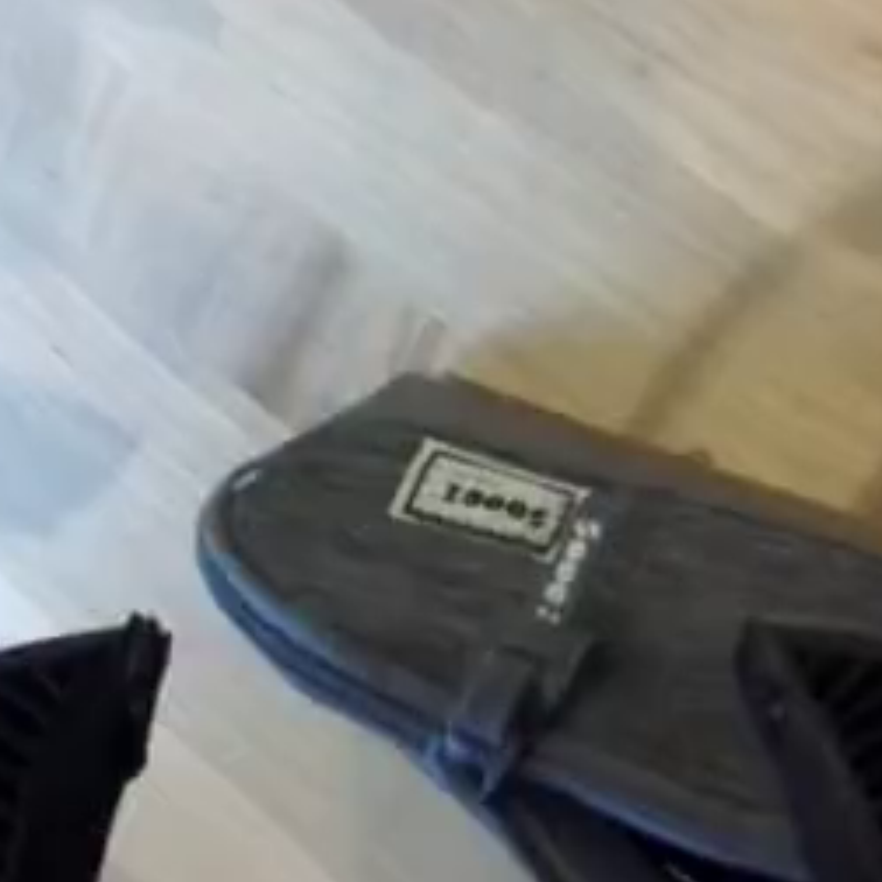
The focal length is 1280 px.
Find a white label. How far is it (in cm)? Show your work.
Pixel: (474, 495)
Opposite edges: (405, 476), (562, 524)
Apparent size = sqrt((562 - 405)^2 + (524 - 476)^2) = 164 px
Physical size: about 3.4 cm
Depth = focal length * physical size / apparent size = 1280 * 3.4 / 164 = 26.5 cm
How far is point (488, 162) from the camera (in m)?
0.295
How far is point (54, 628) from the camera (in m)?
0.363
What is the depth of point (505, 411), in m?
0.291
